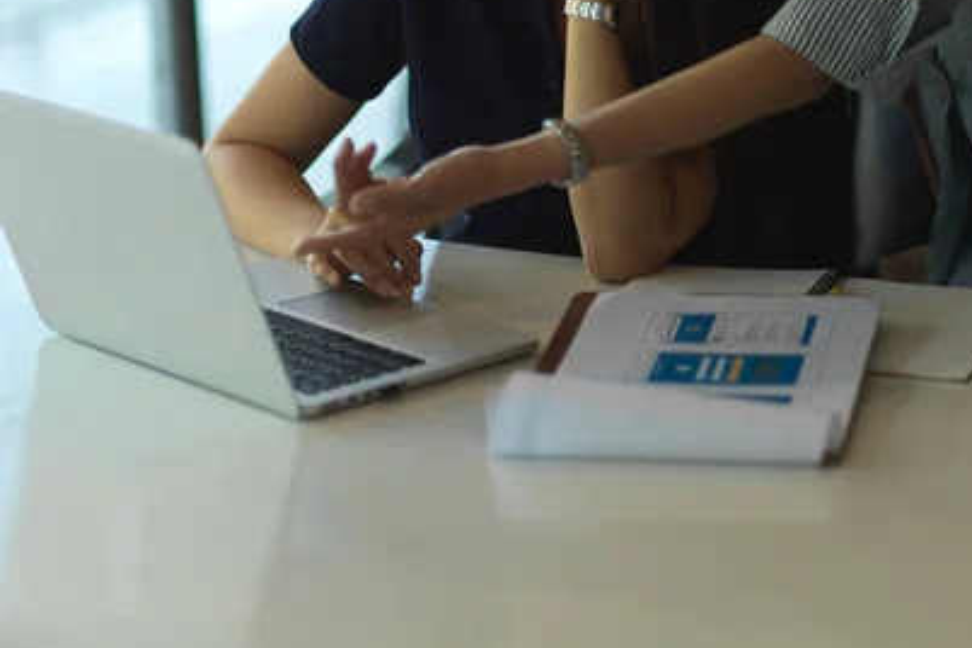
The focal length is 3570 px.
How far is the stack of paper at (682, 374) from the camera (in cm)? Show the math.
Opposite edges: (507, 378), (862, 386)
Real size ≈ 30.5 cm
Apparent size = √((862 − 507)² + (386 − 378)²) = 355 px
Depth = focal length × real size ÷ apparent size = 3570 × 30.5 ÷ 355 = 306.7 cm
